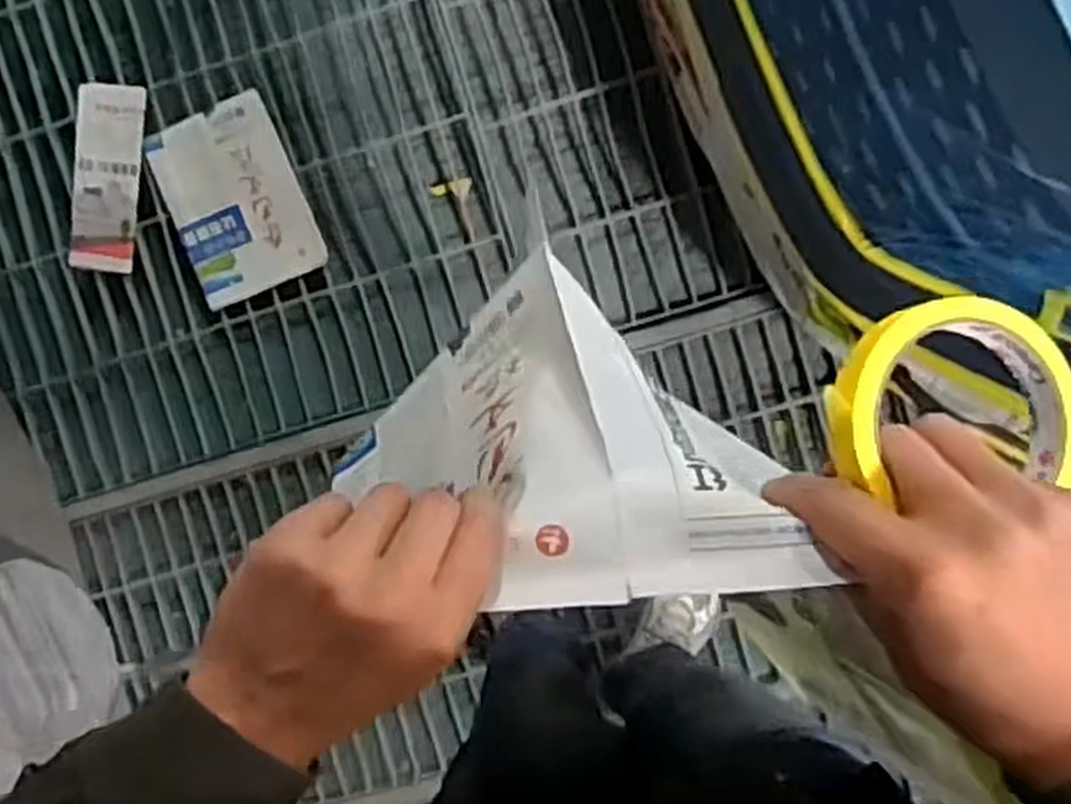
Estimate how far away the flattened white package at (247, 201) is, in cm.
150.5
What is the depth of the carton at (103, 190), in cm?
152.3
